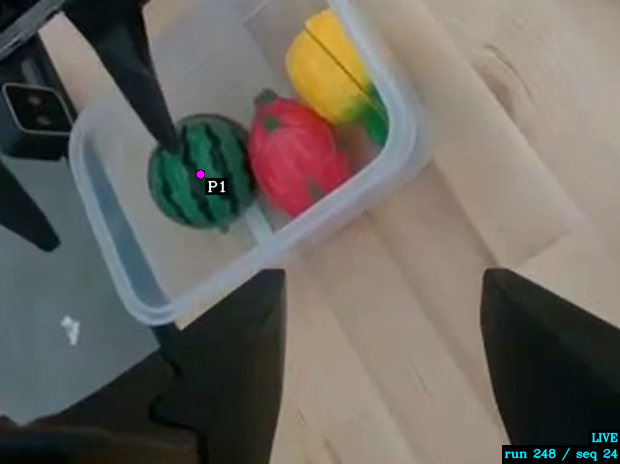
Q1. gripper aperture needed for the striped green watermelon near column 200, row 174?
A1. 54 millimetres

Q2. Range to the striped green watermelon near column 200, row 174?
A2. 335 millimetres

